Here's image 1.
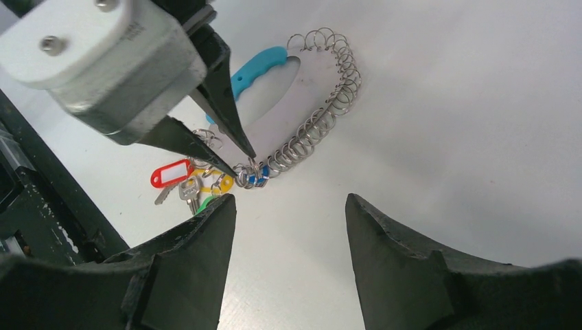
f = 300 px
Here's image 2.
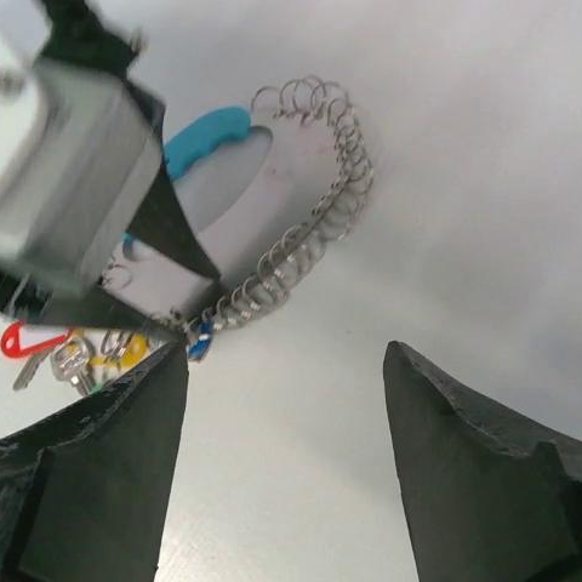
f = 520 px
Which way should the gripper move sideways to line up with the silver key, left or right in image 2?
left
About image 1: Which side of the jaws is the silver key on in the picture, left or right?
left
